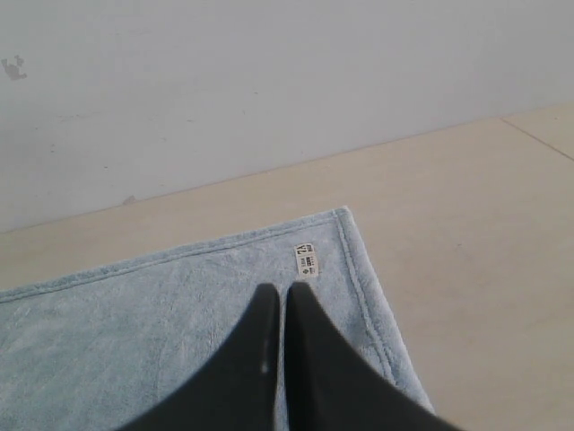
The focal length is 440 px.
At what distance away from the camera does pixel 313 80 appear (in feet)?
2.029

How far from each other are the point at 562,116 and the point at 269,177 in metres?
0.423

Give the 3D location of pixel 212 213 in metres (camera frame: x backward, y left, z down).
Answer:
(-0.607, 0.101, 0.023)

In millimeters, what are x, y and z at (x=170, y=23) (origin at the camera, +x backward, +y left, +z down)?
(-560, 144, -217)

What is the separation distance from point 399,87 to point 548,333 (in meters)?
0.402

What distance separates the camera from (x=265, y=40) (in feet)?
1.909

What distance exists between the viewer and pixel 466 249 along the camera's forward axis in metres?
0.426

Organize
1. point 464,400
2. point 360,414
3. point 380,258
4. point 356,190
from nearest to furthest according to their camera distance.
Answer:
point 360,414
point 464,400
point 380,258
point 356,190

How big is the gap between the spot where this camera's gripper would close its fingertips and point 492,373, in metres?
0.254

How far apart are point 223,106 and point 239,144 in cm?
6.3

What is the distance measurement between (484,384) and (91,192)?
0.589 meters

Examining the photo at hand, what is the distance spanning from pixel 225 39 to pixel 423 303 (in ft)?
1.330

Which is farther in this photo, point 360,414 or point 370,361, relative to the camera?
point 370,361

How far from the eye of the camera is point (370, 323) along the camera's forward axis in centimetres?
37.1

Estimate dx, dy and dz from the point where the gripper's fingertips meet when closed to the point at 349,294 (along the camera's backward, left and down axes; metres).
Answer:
(-0.286, -0.059, 0.058)

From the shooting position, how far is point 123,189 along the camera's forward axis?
68.2 cm

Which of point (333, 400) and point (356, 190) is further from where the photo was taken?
point (356, 190)

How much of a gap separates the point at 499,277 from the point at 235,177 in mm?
414

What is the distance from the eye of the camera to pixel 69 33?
0.554m

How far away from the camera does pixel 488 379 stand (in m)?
0.306

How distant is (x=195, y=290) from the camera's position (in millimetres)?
459

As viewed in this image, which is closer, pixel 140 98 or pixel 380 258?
pixel 380 258

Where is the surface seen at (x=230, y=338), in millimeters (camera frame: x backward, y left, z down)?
(-87, 11, 28)

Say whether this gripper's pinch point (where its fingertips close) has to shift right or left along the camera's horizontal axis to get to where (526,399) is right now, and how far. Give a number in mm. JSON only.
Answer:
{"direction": "right", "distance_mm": 156}

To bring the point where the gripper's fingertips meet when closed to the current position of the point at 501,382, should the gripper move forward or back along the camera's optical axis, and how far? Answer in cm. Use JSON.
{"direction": "forward", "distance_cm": 18.1}

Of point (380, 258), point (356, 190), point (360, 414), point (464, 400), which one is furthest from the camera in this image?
point (356, 190)

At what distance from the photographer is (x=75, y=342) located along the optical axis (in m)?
0.429
